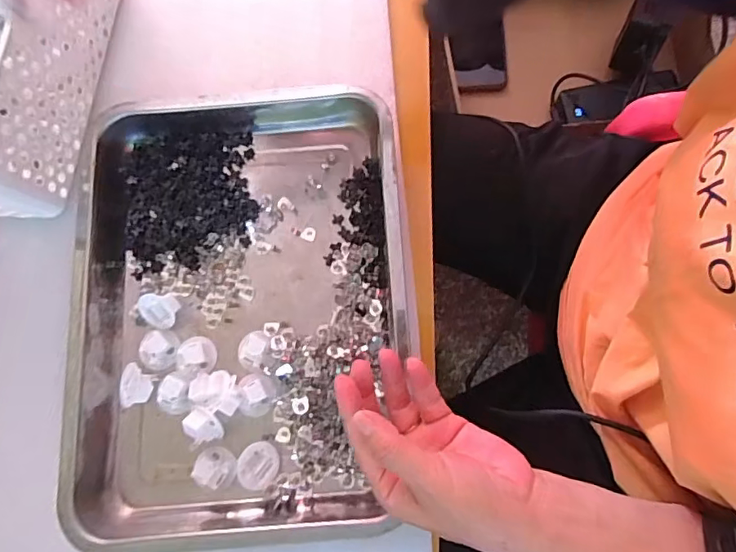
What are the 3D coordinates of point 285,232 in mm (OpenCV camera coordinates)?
(-76, -42, 472)

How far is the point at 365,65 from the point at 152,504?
1.459 ft

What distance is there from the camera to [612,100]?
65.9 centimetres

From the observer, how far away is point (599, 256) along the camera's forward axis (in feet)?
1.45

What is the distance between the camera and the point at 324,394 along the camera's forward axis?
43.8 centimetres

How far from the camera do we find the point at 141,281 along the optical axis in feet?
1.56

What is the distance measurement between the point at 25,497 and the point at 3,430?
0.215 feet

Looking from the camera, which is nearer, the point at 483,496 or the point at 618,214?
the point at 483,496

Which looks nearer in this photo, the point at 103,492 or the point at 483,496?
the point at 483,496

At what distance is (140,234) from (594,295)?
41.8 cm

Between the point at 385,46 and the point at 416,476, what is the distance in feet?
1.30

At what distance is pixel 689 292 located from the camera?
0.928 ft

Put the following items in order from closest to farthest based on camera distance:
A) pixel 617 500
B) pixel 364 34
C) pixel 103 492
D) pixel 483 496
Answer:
pixel 483 496
pixel 617 500
pixel 103 492
pixel 364 34

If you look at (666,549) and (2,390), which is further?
(2,390)

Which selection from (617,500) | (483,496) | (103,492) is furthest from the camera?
(103,492)

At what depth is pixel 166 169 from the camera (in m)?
0.48

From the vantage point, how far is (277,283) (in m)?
0.47

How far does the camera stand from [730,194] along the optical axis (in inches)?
9.66

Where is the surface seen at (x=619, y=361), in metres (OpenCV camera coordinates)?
(0.197, 0.066, 0.383)

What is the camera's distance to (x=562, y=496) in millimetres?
330

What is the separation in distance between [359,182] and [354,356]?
159 mm

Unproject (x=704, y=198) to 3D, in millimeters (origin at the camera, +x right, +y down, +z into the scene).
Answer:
(186, -43, 263)

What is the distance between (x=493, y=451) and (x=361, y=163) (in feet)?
0.91
